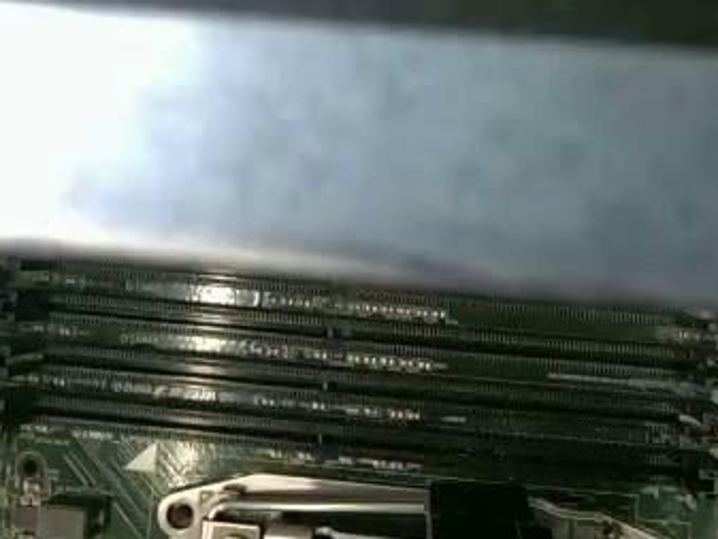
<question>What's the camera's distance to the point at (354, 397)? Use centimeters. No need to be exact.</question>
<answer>It's about 17 centimetres away.</answer>
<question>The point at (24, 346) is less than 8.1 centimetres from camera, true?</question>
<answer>no</answer>
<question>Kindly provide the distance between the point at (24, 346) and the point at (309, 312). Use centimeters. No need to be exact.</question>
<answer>That's roughly 6 centimetres.</answer>
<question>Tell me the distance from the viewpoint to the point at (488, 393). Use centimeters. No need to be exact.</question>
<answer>Approximately 17 centimetres.</answer>
